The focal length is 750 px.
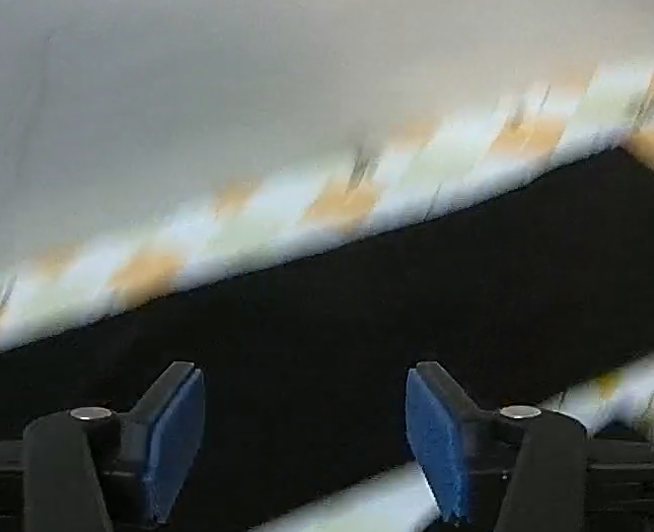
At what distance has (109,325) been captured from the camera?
0.53 metres

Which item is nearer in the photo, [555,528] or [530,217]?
[555,528]

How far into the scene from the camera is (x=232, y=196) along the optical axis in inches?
23.67

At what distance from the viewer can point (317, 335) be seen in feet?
1.52

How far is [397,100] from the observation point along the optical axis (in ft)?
1.94

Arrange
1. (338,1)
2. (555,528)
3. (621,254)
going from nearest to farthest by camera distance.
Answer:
(555,528) < (621,254) < (338,1)

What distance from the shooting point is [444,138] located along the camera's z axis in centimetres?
61.8

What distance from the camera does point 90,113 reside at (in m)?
0.54

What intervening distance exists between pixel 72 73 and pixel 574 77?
42.0cm

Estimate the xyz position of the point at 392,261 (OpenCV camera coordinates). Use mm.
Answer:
(44, -3, 501)

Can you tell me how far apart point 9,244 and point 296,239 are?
0.23 metres

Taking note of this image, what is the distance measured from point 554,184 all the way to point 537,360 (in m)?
0.17

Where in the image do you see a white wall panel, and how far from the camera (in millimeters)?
(207, 11), 518 millimeters

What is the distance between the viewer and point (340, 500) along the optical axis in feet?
1.20

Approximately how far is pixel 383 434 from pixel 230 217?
0.870 feet

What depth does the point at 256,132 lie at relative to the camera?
1.893 ft

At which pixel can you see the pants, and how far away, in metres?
(410, 295), 0.471 metres

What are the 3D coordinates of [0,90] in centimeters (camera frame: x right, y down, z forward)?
(-24.1, -12.5, 50.8)

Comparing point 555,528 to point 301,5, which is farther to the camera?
point 301,5
